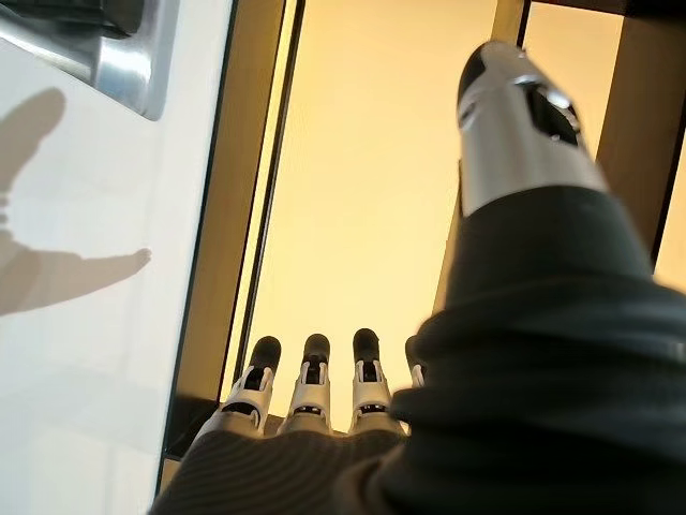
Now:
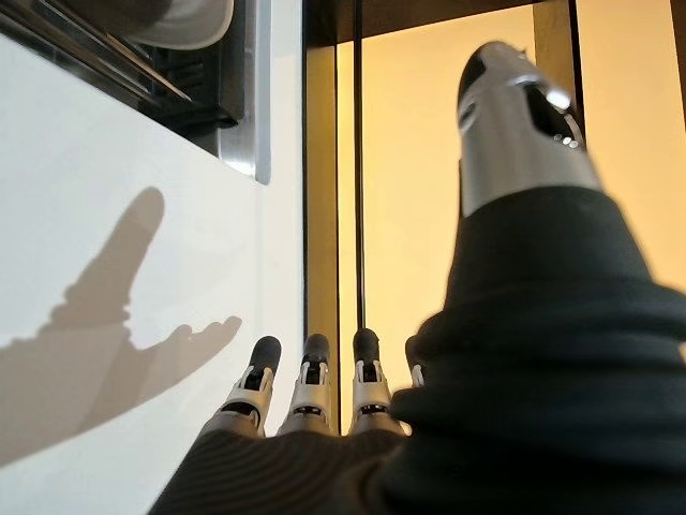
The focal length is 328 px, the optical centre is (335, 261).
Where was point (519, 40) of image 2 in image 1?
[475, 24]
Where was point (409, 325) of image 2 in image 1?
[310, 298]
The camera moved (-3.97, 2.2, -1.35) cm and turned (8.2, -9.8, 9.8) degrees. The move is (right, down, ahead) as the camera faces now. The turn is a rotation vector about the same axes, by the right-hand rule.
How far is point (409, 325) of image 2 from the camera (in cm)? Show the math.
In image 1: (310, 298)
Lens distortion: small
Without the rotation = (310, 298) rotated by (-8.2, 9.8, -9.8) degrees = (377, 346)
Shift in x = 377 − 409 = -32 px
Pixels from centre = 377 − 335 = 42 px
Depth = (focal length × move right − pixels from centre × move ahead) ÷ shift = (328 × (-3.97) − 42 × (-1.35)) ÷ (-32) = (-1302.16 − (-56.7)) ÷ (-32) = -1245.46 ÷ (-32) = 38.9 cm
